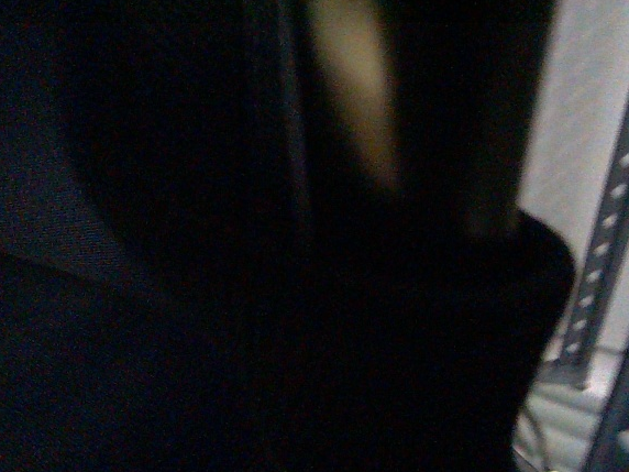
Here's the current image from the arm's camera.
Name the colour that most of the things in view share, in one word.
Black
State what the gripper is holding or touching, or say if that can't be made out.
Can't be made out
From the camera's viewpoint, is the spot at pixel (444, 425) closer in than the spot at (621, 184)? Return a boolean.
True
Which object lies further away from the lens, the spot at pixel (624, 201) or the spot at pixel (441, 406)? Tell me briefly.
The more distant is the spot at pixel (624, 201).
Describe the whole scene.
Most of the view is very dark and blurry, filled by black shapes with a blurred tan streak near the top. Along the right side there is a pale background with a dark upright strip that has a row of light marks. A thin cable-like line shows near the bottom right.
